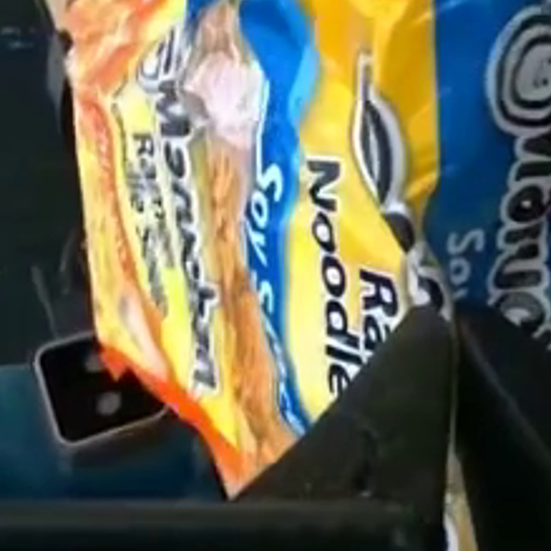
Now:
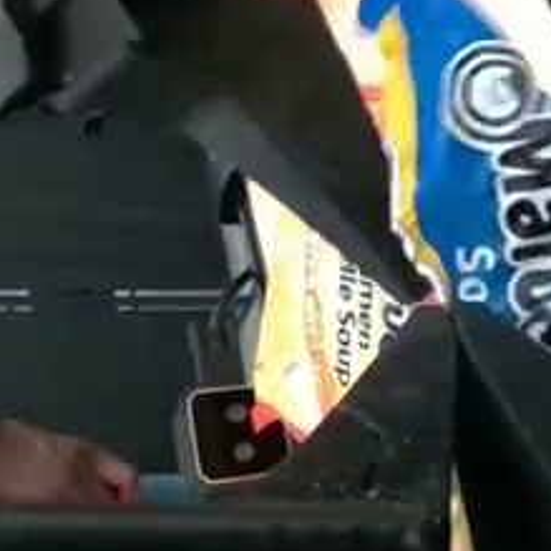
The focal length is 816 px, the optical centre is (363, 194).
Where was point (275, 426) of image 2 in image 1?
[128, 372]
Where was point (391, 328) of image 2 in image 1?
[188, 237]
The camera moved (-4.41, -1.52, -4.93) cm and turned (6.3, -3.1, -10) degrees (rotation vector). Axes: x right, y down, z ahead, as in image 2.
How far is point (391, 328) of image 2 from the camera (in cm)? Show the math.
In image 1: (188, 237)
Lens distortion: small
Without the rotation = (188, 237) rotated by (-6.3, 3.1, 10) degrees = (219, 299)
Parallax in x = 219 - 391 = -172 px
Pixels from centre = 219 - 363 = -144 px
Depth = (focal length × move right - pixels from centre × move ahead) / parallax = (816 × (-4.41) - (-144) × (-4.93)) / (-172) = (-3598.56 - 709.92) / (-172) = -4308.48 / (-172) = 25.0 cm
